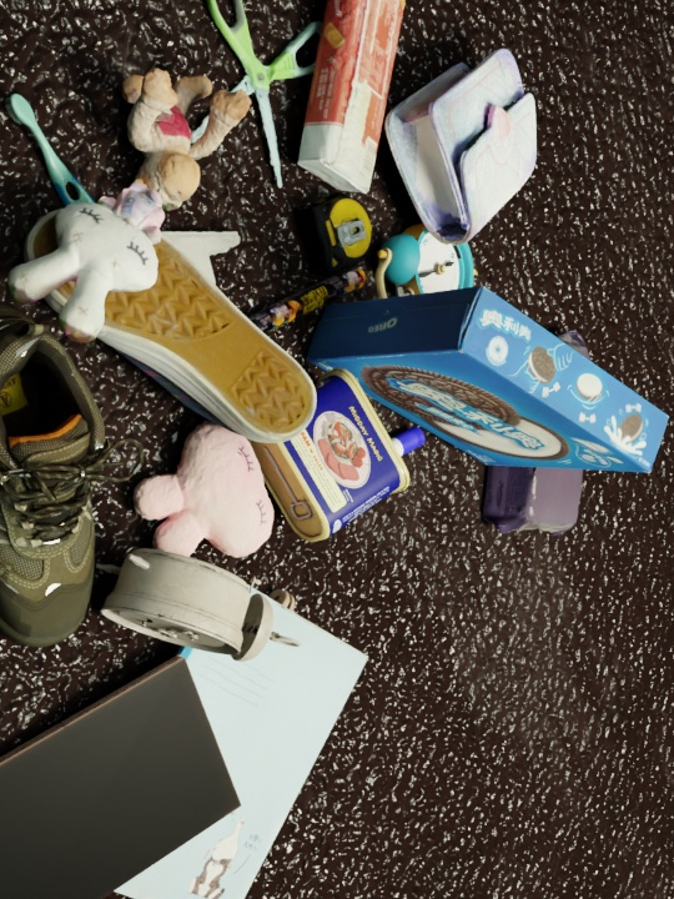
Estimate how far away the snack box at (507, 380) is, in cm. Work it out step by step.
Opposite edges: (348, 302), (646, 473)
Real span across the view ~ 28.5 cm
Apparent span = sqrt((646 - 348)**2 + (473 - 302)**2) = 344 px
Focal length ~ 1150 px
Distance from the camera = focal length * real span / apparent span = 1150 * 28.5 / 344 = 95.3 cm
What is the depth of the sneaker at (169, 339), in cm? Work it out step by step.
Opposite edges: (33, 225), (313, 415)
Real span across the view ~ 24.5 cm
Apparent span = sqrt((313 - 33)**2 + (415 - 225)**2) = 338 px
Distance from the camera = focal length * real span / apparent span = 1150 * 24.5 / 338 = 83.4 cm
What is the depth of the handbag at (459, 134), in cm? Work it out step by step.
Opposite edges: (437, 76), (502, 208)
Real span across the view ~ 12.9 cm
Apparent span = sqrt((502 - 437)**2 + (208 - 76)**2) = 147 px
Distance from the camera = focal length * real span / apparent span = 1150 * 12.9 / 147 = 100.9 cm
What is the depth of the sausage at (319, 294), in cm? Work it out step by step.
Opposite edges: (257, 325), (370, 272)
Real span across the view ~ 10.3 cm
Apparent span = sqrt((370 - 257)**2 + (325 - 272)**2) = 125 px
Distance from the camera = focal length * real span / apparent span = 1150 * 10.3 / 125 = 94.8 cm
